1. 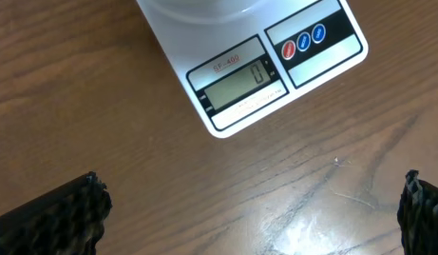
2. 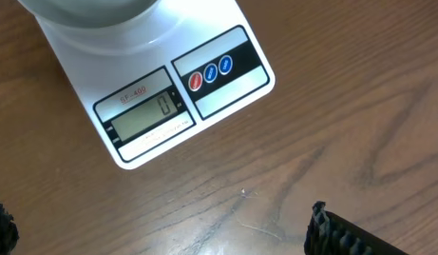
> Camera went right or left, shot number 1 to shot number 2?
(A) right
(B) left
A
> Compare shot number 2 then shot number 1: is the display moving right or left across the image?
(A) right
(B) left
A
